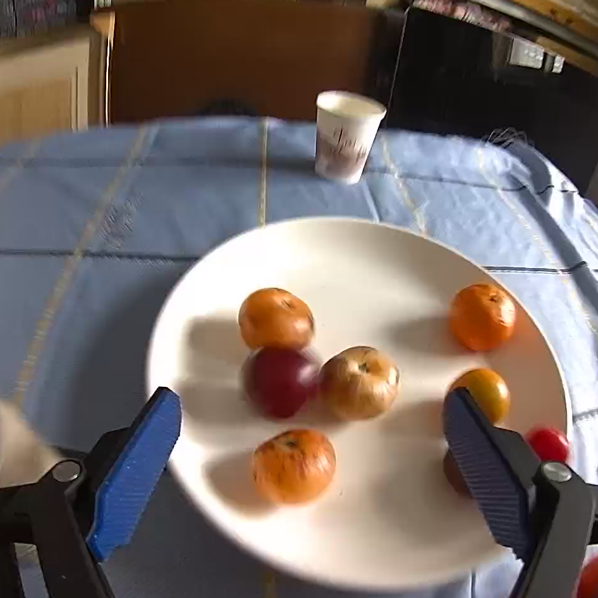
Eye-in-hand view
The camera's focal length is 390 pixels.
If the photo were a map with north at the top, would the paper cup @ (349, 118) be north of the yellow-orange round fruit @ (483, 312)?
(A) yes
(B) no
(A) yes
To crop the paper cup @ (349, 118) out of the photo while keeping the yellow-orange round fruit @ (483, 312), which edge should you trim from: bottom or top?
(A) top
(B) bottom
(A) top
To make the yellow-orange round fruit @ (483, 312)'s bounding box enclose the paper cup @ (349, 118) as well, do you extend it on the right or left side?
(A) right
(B) left
(B) left
